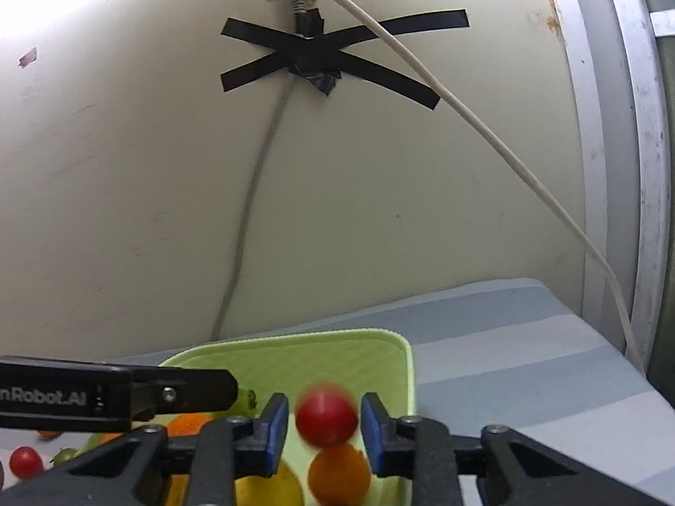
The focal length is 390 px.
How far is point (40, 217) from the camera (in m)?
0.361
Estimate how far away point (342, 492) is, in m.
0.135
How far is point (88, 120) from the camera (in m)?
0.315
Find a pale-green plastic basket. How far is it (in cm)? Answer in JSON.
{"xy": [365, 360], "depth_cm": 23.0}
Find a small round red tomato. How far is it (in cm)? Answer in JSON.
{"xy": [327, 417], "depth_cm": 12.8}
